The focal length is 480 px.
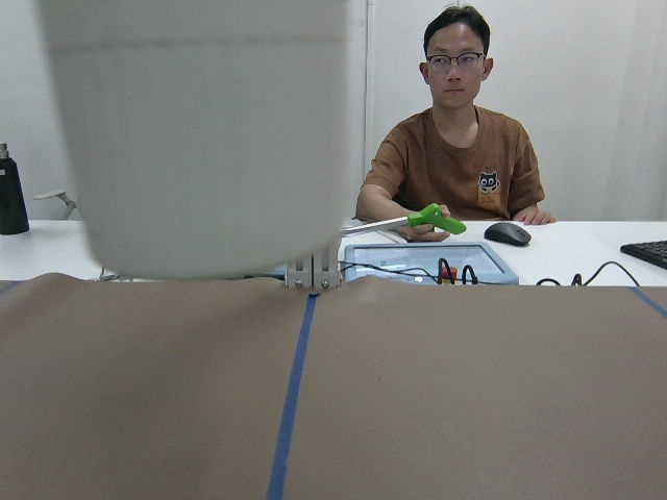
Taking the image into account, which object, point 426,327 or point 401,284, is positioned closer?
point 426,327

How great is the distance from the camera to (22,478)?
31.8 cm

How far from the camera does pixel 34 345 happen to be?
0.48 metres

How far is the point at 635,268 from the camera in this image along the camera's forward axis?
3.151ft

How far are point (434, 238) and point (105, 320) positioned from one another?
706 millimetres

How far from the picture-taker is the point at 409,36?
229.6cm

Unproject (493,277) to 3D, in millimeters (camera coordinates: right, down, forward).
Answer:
(273, 50, 830)

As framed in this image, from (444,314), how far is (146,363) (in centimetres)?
31.8

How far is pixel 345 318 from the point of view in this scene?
53.8 centimetres

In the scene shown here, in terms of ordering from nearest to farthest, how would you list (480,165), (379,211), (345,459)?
(345,459)
(379,211)
(480,165)

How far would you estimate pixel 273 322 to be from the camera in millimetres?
530

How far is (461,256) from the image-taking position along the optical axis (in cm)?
94.7

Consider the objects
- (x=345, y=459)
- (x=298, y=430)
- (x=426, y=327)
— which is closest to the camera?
(x=345, y=459)

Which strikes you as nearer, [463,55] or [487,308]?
[487,308]

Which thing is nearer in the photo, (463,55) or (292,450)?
(292,450)

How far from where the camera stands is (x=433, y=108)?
145.8 cm

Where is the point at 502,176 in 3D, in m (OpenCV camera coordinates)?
(0.510, -0.218, 1.462)

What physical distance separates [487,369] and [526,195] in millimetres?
1198

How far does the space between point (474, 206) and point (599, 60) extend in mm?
1430

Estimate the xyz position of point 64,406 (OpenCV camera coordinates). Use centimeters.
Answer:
(-22.0, 12.9, 39.0)

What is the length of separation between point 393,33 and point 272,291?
6.647ft

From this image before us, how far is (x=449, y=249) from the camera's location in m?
0.99

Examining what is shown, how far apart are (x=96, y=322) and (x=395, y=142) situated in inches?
42.83
